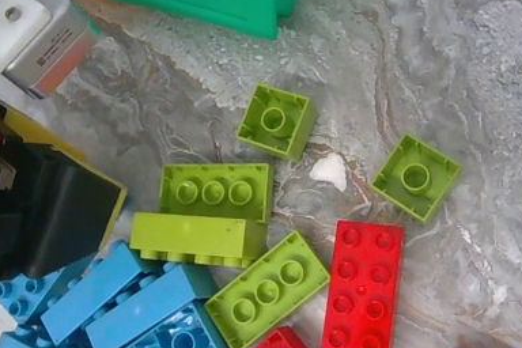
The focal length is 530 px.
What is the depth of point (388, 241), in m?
0.252
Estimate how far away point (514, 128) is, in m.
0.264
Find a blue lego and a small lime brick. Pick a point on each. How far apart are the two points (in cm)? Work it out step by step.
Blue lego: at (185, 343), depth ≈ 27.3 cm
Small lime brick: at (418, 176), depth ≈ 25.5 cm
Offset in the image plane ≈ 14.4 cm
Depth offset = 27.3 − 25.5 = 1.8 cm
Straight-line distance = √(offset in the image plane² + depth offset²) = √(14.4² + 1.8²) = 14.5 cm
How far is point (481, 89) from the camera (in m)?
0.272
